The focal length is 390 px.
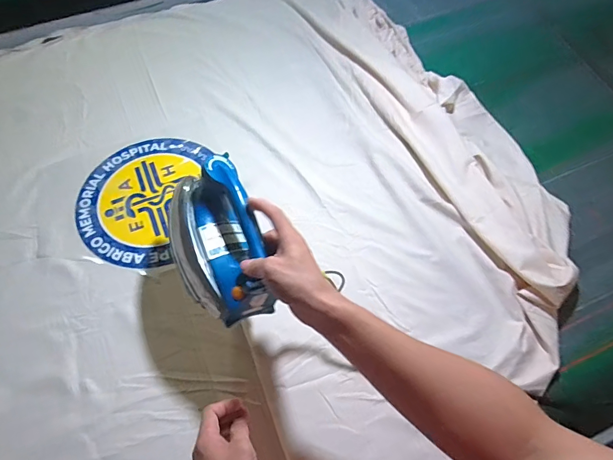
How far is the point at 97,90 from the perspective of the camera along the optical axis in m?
0.884

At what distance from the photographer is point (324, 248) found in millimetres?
693

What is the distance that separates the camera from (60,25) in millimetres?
1030

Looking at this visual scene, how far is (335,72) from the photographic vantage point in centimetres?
92.0

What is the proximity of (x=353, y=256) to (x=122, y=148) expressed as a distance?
20.76 inches

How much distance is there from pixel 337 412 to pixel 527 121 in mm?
1061

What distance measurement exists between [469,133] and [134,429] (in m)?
0.783

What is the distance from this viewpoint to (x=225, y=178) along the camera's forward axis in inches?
19.60

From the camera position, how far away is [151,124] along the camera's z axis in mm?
832

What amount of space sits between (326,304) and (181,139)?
57.3cm

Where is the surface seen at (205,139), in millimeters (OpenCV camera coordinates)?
(-216, -193, 821)

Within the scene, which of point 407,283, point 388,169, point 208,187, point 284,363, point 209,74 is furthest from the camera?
point 209,74

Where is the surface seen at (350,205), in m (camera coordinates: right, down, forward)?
(0.078, -0.045, 0.726)

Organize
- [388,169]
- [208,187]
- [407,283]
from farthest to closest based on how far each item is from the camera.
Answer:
[388,169]
[407,283]
[208,187]

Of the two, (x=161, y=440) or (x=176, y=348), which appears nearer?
(x=161, y=440)

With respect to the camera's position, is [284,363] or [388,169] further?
[388,169]

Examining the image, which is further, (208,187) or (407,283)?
(407,283)

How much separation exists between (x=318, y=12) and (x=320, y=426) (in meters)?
0.963

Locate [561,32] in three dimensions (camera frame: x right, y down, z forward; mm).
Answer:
(636, -495, 1035)

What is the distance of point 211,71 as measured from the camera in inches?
36.13

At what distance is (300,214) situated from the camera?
2.377 feet

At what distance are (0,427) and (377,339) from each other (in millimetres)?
539

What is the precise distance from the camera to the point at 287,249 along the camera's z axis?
428 mm
